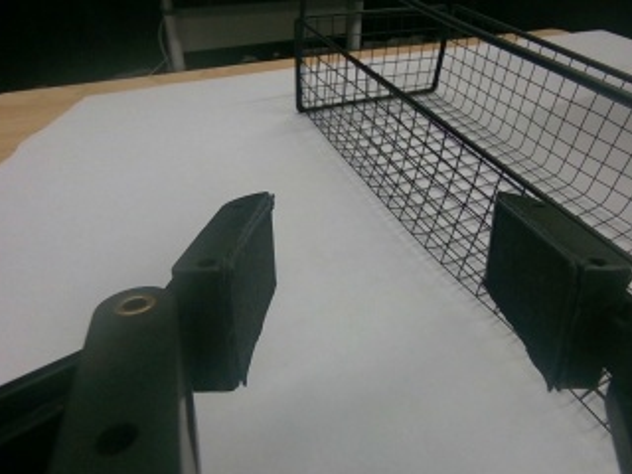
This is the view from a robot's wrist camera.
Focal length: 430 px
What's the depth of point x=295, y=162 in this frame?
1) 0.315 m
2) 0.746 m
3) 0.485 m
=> 1
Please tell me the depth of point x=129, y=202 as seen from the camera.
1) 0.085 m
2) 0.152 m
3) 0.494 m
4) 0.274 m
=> 4
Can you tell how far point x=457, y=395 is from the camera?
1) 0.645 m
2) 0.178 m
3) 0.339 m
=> 2
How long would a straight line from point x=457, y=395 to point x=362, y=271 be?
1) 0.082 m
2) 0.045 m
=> 1
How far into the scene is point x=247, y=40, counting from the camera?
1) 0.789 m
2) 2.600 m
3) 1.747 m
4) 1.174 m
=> 3
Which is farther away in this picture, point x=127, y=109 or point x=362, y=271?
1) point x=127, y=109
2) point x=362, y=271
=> 1
